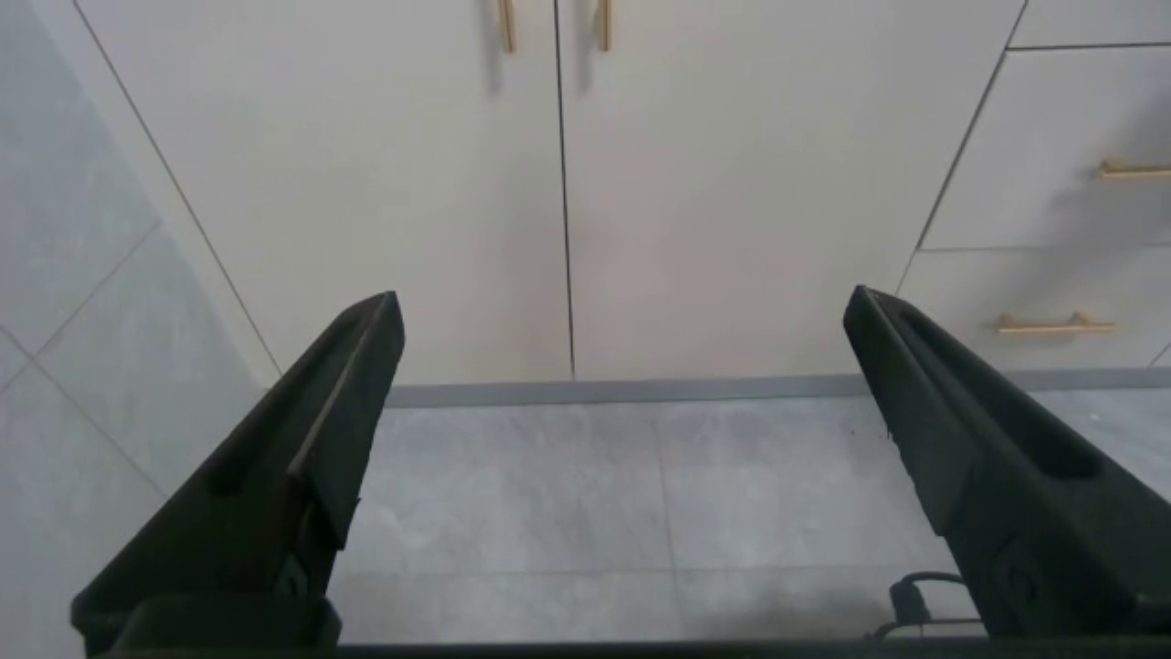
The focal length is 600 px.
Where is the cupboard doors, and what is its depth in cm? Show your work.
Location: (732, 165)
Edges: (568, 190), (937, 190)
Apparent size = 937 - 568 = 369 px
True size: about 41.9 cm
Depth = focal length * true size / apparent size = 600 * 41.9 / 369 = 68.1 cm
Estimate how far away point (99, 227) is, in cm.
57.3
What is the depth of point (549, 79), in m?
0.57
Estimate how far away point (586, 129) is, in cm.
60.5
